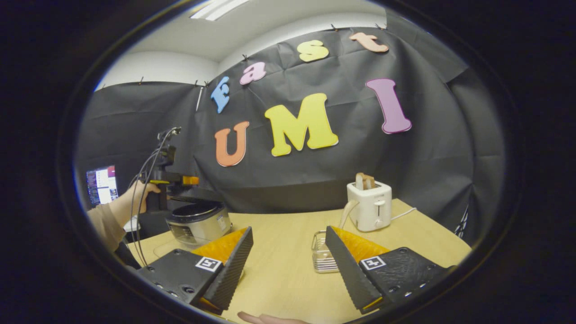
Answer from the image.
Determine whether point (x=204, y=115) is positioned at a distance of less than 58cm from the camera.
No.
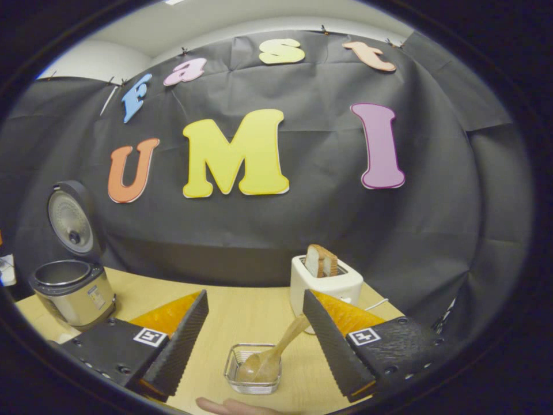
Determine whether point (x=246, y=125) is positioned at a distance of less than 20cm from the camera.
No.
